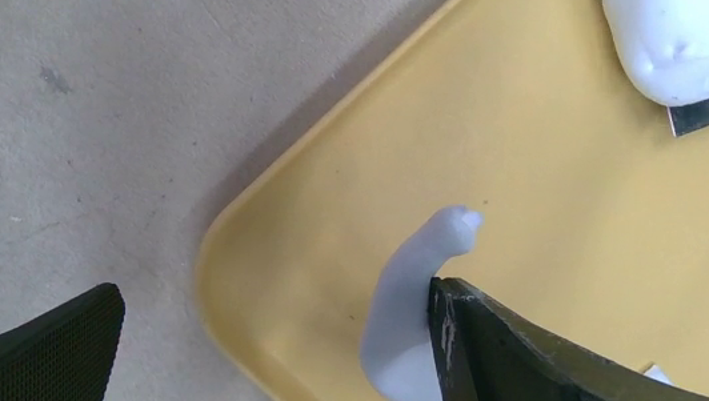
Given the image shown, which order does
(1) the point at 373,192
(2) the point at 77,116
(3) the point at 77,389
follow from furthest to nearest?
(1) the point at 373,192 > (2) the point at 77,116 > (3) the point at 77,389

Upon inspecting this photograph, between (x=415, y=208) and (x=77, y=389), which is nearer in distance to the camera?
(x=77, y=389)

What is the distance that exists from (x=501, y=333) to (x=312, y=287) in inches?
4.08

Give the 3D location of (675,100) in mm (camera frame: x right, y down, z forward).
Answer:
(109, -34, 202)

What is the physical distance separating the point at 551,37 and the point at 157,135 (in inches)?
5.69

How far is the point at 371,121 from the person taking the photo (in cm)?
20.3

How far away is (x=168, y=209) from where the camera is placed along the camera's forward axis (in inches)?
7.51

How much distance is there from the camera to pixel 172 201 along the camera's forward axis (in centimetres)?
19.1

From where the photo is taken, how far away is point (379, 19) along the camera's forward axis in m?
0.20

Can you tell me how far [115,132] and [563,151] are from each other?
0.529 feet

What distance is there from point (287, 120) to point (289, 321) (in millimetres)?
72

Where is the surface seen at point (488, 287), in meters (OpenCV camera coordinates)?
(0.050, 0.033, 0.222)

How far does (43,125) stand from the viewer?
0.18 metres

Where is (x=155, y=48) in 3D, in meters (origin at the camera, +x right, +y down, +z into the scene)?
(-0.065, -0.050, 0.182)

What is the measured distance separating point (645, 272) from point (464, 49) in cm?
11.7

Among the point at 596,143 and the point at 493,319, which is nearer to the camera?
the point at 493,319

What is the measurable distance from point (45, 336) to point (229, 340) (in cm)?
10.3

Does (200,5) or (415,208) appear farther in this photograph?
(415,208)

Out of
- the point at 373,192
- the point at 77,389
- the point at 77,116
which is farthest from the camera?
the point at 373,192

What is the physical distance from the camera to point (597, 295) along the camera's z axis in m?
0.23

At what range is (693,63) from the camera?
0.19 m

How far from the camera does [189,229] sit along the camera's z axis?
19.3cm

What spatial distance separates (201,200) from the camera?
19.3 cm
